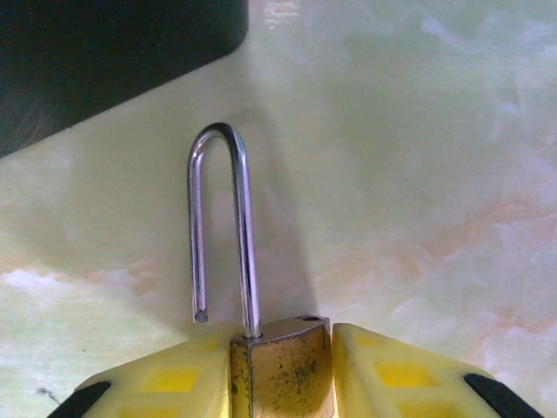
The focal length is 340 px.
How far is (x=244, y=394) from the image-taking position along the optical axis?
7.7cm

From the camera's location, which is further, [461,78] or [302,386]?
[461,78]

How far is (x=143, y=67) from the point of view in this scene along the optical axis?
0.295 feet

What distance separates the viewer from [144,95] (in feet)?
0.33

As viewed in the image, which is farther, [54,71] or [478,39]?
[478,39]

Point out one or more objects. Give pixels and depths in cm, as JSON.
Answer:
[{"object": "small brass padlock", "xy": [280, 370], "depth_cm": 8.0}]

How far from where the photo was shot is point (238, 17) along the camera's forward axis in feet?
0.31

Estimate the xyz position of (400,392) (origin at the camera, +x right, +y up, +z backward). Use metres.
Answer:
(0.021, -0.032, -0.059)

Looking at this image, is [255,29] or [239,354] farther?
[255,29]

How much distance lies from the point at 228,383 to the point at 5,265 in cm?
7.1

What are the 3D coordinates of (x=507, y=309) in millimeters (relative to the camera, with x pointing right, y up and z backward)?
(70, -31, -103)

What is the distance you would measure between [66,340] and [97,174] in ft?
0.15

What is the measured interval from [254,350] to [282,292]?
23mm

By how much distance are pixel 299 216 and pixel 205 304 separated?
3.7cm

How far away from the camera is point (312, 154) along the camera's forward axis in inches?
4.01

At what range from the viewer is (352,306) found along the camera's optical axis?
99mm

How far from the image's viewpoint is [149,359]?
7.3cm

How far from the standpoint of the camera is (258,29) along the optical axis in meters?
0.10
